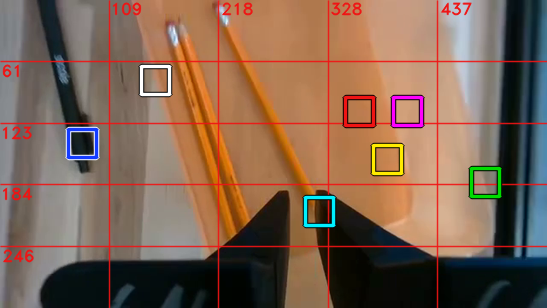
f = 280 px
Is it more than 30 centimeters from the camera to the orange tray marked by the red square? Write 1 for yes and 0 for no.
0
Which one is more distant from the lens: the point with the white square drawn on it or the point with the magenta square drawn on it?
point with the magenta square drawn on it
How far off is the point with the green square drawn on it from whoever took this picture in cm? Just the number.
25.4
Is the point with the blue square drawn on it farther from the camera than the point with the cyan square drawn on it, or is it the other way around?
point with the blue square drawn on it
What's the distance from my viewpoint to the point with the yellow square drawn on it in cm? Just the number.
23.4
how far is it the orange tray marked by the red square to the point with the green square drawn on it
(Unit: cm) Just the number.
14.2
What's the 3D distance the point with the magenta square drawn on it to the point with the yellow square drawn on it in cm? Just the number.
4.4
